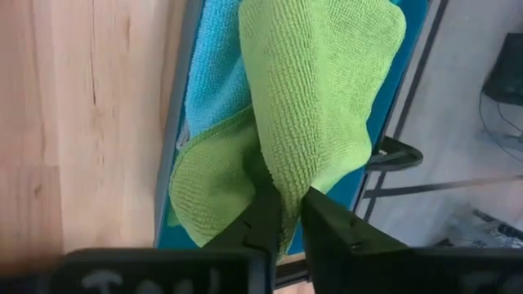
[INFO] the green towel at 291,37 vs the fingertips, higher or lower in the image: higher
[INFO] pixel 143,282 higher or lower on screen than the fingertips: lower
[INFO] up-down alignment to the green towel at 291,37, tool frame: up by 2.4 inches
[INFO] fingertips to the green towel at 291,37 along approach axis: 0.3 inches
